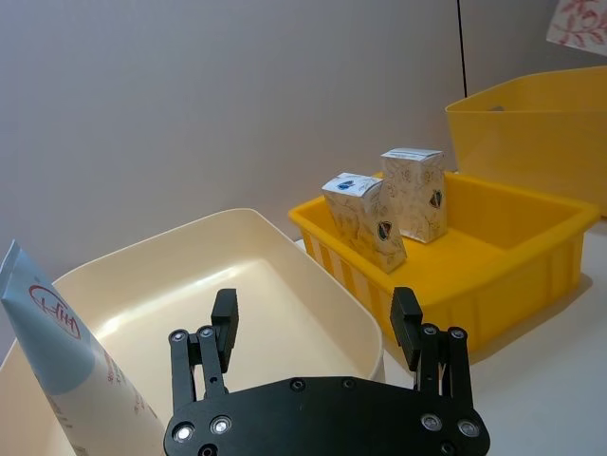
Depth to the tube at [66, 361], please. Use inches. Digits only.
7.1
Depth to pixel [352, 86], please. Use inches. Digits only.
19.6
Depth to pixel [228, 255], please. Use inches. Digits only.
19.0
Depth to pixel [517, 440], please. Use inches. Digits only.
8.5
